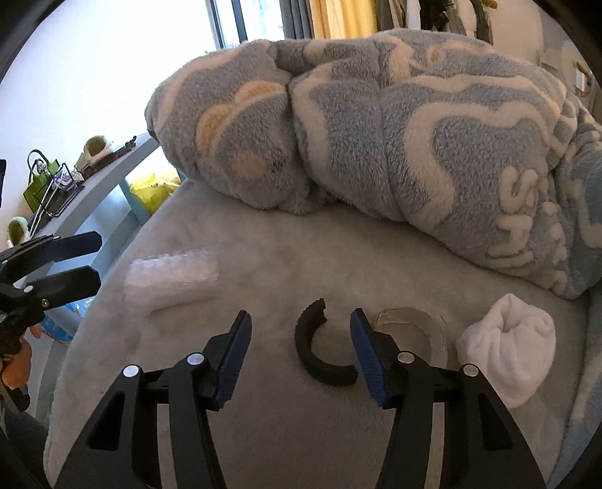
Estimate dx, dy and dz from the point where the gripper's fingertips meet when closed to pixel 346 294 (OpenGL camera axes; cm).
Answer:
(2.9, 1.0, -1.7)

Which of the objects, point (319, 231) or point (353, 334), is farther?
point (319, 231)

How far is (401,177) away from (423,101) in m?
0.062

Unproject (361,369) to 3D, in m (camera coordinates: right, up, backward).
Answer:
(0.033, -0.064, -0.112)

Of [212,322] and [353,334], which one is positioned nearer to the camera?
[353,334]

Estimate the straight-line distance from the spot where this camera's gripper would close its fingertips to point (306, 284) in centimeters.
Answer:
3.0

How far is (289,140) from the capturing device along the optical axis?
0.157m

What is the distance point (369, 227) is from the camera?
0.183 metres

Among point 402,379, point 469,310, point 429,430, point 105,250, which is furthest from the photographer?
point 105,250

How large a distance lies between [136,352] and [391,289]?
0.588ft

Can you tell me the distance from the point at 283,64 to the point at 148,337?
247 mm

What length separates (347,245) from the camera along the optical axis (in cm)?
17.4

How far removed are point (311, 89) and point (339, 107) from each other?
0.094 feet

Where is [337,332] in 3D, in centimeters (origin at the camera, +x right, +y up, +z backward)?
(2.2, -4.6, -13.0)

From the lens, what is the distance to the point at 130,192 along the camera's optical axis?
2.992ft

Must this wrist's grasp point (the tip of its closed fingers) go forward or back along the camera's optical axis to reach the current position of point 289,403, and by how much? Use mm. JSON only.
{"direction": "back", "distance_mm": 28}

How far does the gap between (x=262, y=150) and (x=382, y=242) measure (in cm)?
11.4

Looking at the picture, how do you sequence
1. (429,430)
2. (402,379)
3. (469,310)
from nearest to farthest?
(429,430), (402,379), (469,310)

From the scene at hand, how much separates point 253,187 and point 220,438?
176 millimetres

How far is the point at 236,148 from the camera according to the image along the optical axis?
15.0 centimetres

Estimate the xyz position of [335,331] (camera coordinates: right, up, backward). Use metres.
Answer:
(0.021, -0.046, -0.131)

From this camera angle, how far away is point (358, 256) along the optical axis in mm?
166

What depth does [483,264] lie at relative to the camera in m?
0.139

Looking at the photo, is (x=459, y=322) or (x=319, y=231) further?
(x=319, y=231)

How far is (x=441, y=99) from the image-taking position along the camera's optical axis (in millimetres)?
111

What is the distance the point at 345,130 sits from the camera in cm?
13.2

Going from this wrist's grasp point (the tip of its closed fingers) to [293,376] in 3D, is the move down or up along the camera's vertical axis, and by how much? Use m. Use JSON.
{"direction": "down", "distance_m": 0.030}
